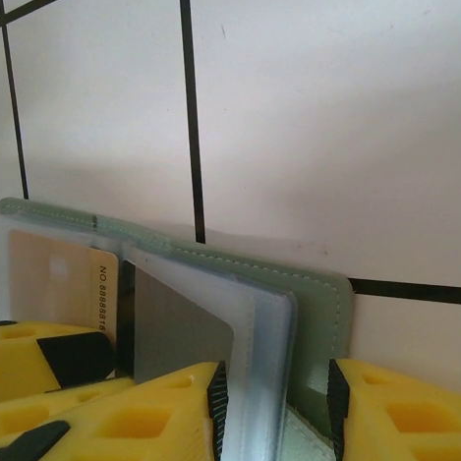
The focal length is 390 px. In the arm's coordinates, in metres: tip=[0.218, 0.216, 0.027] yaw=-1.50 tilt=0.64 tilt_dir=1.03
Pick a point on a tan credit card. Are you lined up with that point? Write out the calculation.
Tan credit card: pixel (63, 282)
Where the gripper would land if it went straight down: (307, 357)
Gap right in the image: about -0.101 m
Gap up in the image: about 0.012 m
Image right, in the arm's axes = (cos(yaw), sin(yaw)) = (cos(-1.50), sin(-1.50)) = (0.071, -0.997)
Image up, in the arm's axes = (-sin(yaw), cos(yaw)) = (0.997, 0.071)
Move = gap right * image right + gap up * image up = -0.101 * (0.071, -0.997) + 0.012 * (0.997, 0.071) = (0.005, 0.102) m
Target = tip + move = (0.218, 0.216) + (0.005, 0.102) = (0.223, 0.318) m
Distance to move = sqrt(0.005^2 + 0.102^2) = 0.102 m
Lined up (within 0.02 m)? 0.102 >= 0.02, so no
